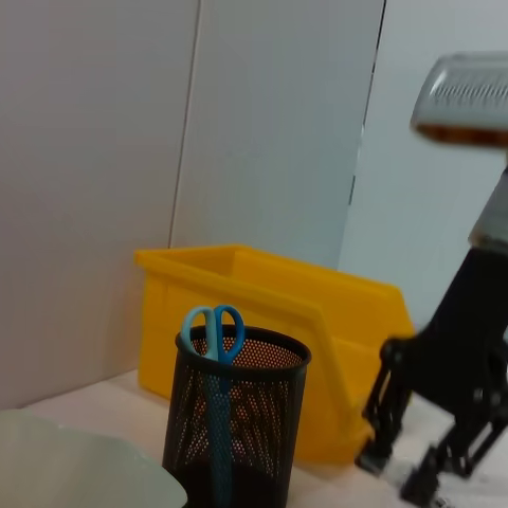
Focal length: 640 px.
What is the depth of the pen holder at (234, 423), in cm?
37.6
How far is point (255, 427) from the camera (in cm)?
36.7
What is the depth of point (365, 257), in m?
0.946
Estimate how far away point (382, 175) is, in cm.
92.7
